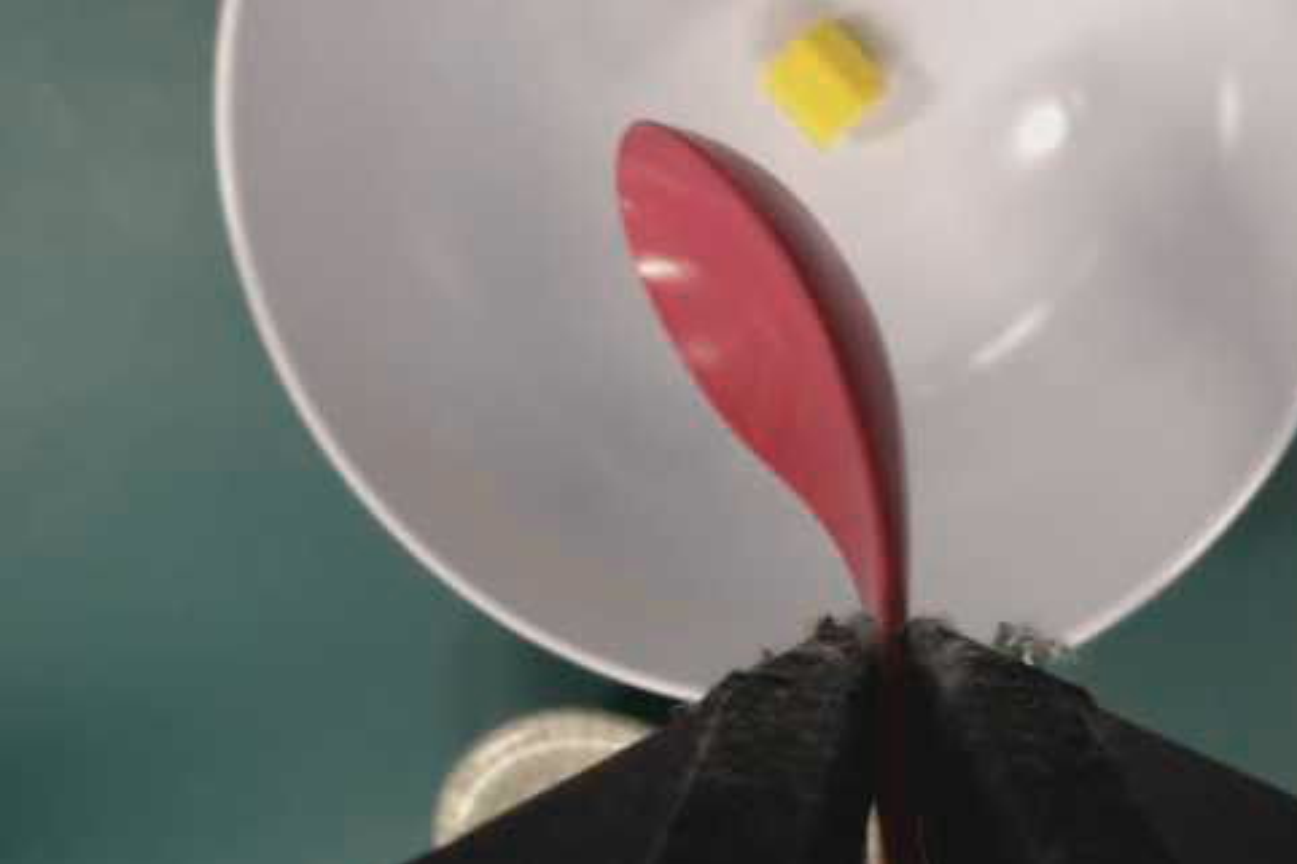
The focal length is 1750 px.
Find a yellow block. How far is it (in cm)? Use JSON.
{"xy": [822, 79], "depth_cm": 25.9}
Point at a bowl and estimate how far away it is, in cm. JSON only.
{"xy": [1096, 208], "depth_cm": 26.0}
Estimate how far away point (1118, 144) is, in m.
0.26
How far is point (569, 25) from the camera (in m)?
0.27
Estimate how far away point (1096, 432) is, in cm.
24.9
